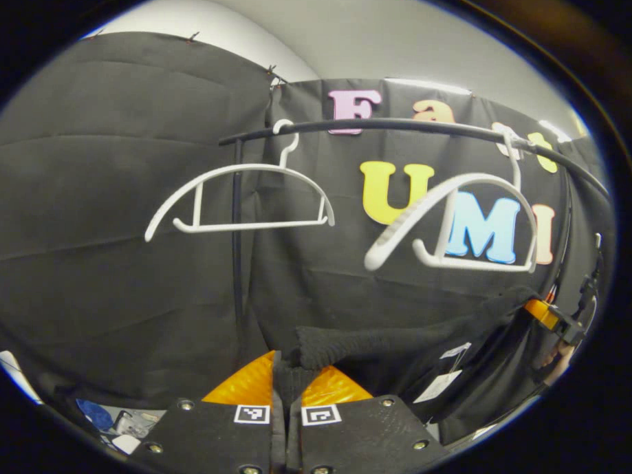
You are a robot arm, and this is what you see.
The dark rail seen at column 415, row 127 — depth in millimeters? 231 millimeters
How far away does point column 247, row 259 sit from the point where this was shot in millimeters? 1086 millimeters
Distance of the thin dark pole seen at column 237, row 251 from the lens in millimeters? 435 millimeters
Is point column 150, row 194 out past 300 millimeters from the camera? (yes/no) yes
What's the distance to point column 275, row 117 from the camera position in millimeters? 1145 millimeters
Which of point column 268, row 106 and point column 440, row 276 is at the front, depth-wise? point column 440, row 276
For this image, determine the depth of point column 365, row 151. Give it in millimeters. 1019 millimeters
